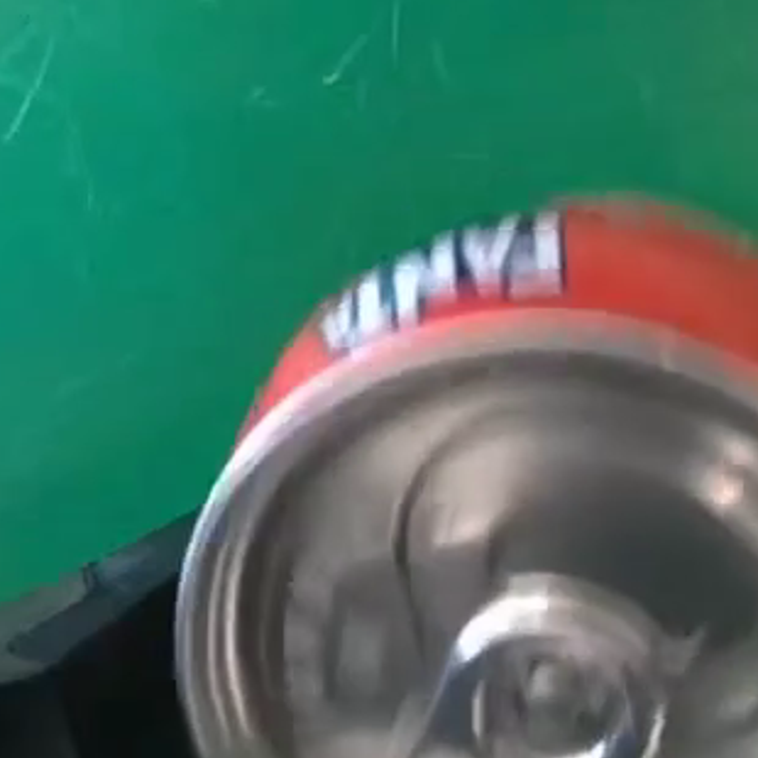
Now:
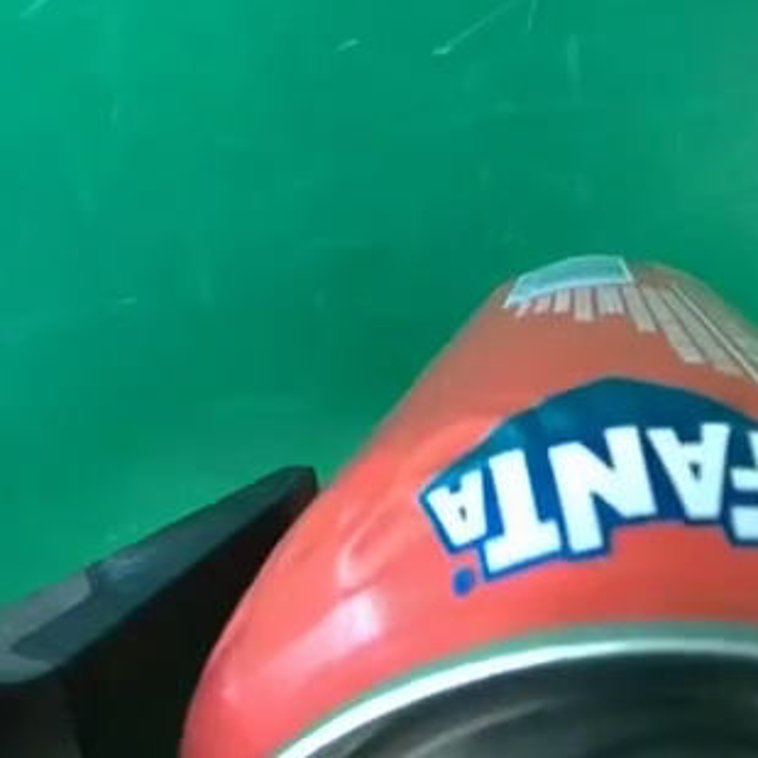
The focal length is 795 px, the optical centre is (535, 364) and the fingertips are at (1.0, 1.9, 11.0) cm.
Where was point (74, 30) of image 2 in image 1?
[46, 143]
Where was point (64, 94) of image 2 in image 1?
[50, 195]
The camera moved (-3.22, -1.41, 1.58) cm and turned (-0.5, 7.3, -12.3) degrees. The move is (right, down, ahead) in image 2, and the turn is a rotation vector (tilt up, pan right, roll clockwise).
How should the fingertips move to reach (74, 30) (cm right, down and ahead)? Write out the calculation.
In image 1: (46, 143)
Lens distortion: small
Corrected for the turn = (46, 143) rotated by (0.5, -7.3, 12.3) degrees = (-40, -4)
Shift in x = -40 - 74 = -114 px
Pixels from centre = -40 - 535 = -575 px
Depth = (focal length · move right - pixels from centre · move ahead) / shift = (795 · (-3.22) - (-575) · 1.58) / (-114) = (-2559.9 - (-908.5)) / (-114) = -1651.4 / (-114) = 14.5 cm
Right of the camera = (x - centre x) · depth / focal length = (74 - 535) · 14.5 / 795 = -8.4 cm
Down from the camera = (y - centre y) · depth / focal length = (30 - 364) · 14.5 / 795 = -6.1 cm
Offset = (right, down, depth) - fingertips = (-8.4, -6.1, 14.5) - (1.0, 1.9, 11.0) = (-9.4, -8.0, 3.5) cm
Between the fingers? no
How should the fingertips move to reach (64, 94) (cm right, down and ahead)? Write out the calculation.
In image 1: (50, 195)
Lens distortion: small
Corrected for the turn = (50, 195) rotated by (0.5, -7.3, 12.3) degrees = (-48, 52)
Shift in x = -48 - 64 = -112 px
Pixels from centre = -48 - 535 = -583 px
Depth = (focal length · move right - pixels from centre · move ahead) / shift = (795 · (-3.22) - (-583) · 1.58) / (-112) = (-2559.9 - (-921.14)) / (-112) = -1638.76 / (-112) = 14.6 cm
Right of the camera ≈ -8.8 cm
Down from the camera ≈ -5.0 cm
Offset = (right, down, depth) - fingertips = (-8.8, -5.0, 14.6) - (1.0, 1.9, 11.0) = (-9.8, -6.9, 3.6) cm
Between the fingers? no
